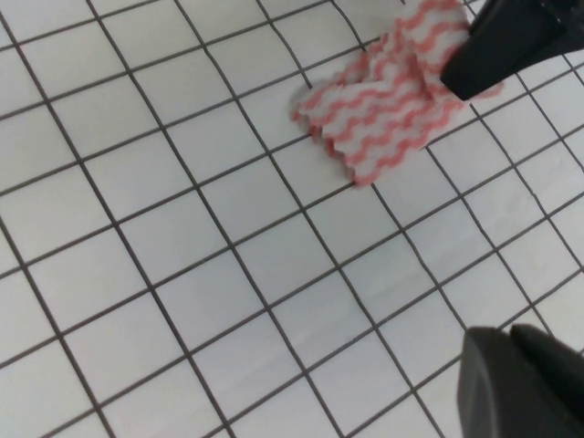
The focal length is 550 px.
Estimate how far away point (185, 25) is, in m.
0.350
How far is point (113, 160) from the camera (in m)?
0.312
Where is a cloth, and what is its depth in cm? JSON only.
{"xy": [384, 107], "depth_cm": 35.2}
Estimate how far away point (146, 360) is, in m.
0.281
